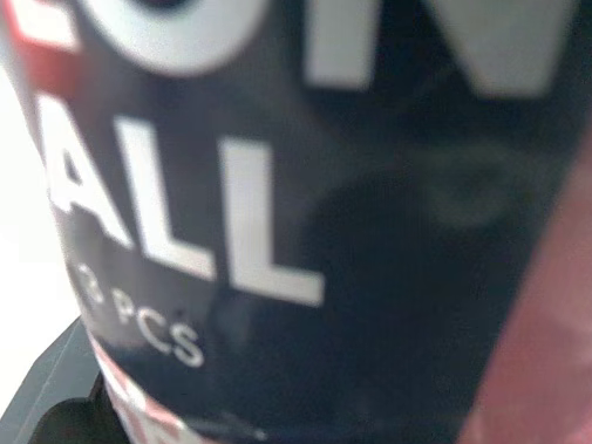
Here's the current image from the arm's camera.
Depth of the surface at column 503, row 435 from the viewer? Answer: 6.3 cm
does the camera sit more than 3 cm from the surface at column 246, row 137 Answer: yes
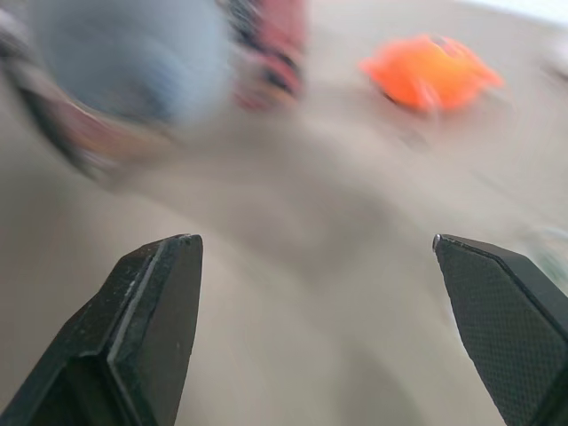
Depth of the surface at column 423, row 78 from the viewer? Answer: 29.2 cm
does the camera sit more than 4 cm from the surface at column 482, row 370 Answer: yes
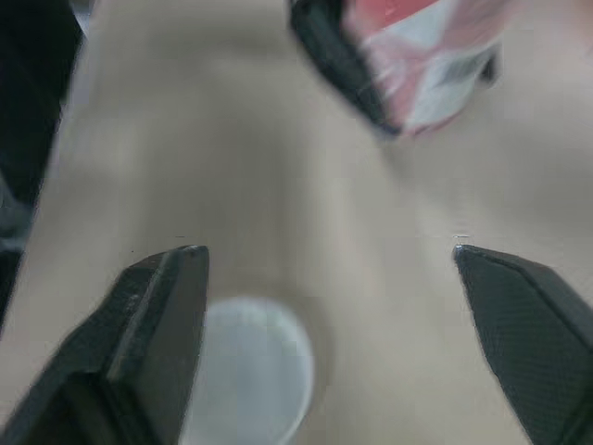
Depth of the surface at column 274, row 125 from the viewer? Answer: 23.7 cm
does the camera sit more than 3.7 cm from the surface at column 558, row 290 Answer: yes
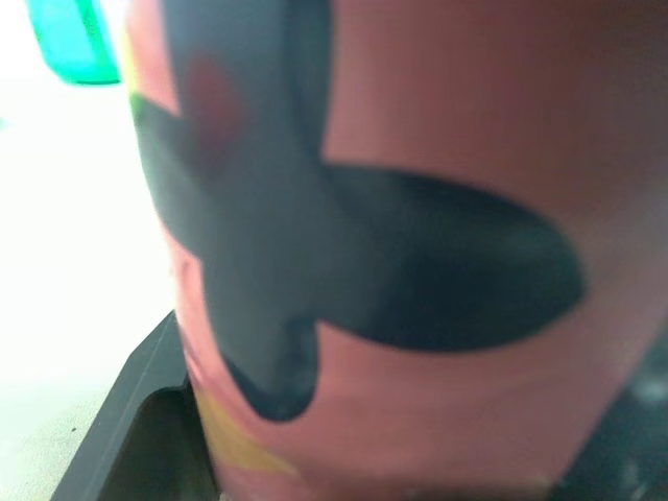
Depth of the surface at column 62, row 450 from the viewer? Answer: 9.3 cm
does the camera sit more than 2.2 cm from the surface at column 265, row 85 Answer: yes
